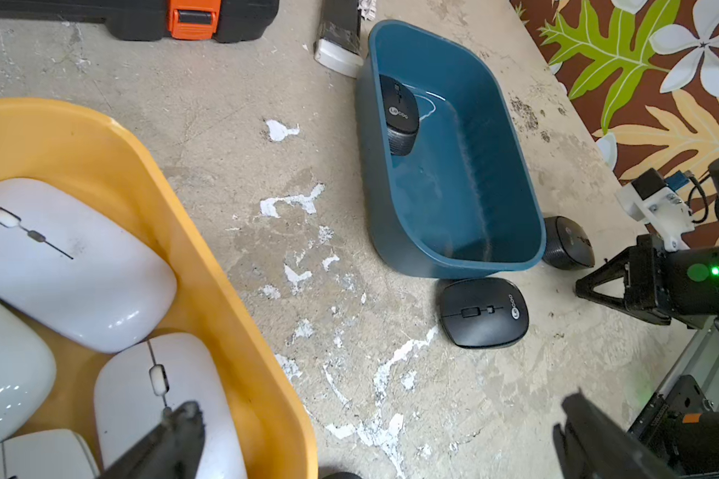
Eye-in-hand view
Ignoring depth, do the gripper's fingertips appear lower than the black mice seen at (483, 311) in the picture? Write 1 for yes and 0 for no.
1
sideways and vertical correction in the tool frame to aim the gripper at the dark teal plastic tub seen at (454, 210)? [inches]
2.7 in to the right and 3.5 in down
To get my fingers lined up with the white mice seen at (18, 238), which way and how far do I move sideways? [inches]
7.4 in to the left
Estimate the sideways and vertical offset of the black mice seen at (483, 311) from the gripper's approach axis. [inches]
3.2 in to the right and 5.1 in down
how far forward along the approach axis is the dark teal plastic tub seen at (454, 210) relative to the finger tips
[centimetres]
28.9 cm
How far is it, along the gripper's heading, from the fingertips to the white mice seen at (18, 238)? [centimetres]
9.9 cm
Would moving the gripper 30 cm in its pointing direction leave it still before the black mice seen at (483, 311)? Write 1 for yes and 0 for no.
0
